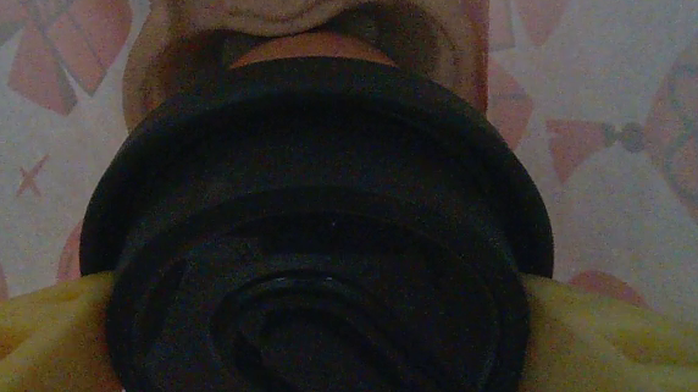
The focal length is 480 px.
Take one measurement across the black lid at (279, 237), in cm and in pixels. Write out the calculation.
Actual size ≈ 8.5 cm
Opposite edges: (82, 237), (550, 239)
Size in the image = √((550 - 82)² + (239 - 237)²) = 468 px
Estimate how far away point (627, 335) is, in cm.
7.1
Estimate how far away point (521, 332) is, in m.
0.08
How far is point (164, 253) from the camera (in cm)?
7.0
